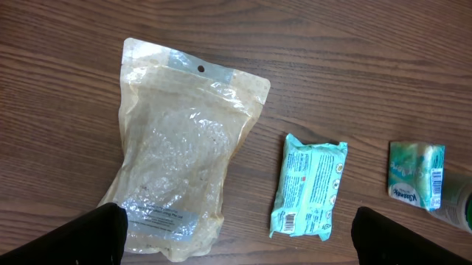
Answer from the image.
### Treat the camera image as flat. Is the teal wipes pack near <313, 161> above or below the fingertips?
In the camera image, the teal wipes pack near <313, 161> is above the fingertips.

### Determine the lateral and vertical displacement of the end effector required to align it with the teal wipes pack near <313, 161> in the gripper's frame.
In the tool frame, pointing the fingers straight at the teal wipes pack near <313, 161> calls for a shift of 0.089 metres to the right and 0.078 metres down.

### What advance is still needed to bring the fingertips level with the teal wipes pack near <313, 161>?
The teal wipes pack near <313, 161> is 0.162 metres ahead.

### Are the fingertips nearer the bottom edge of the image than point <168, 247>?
No.

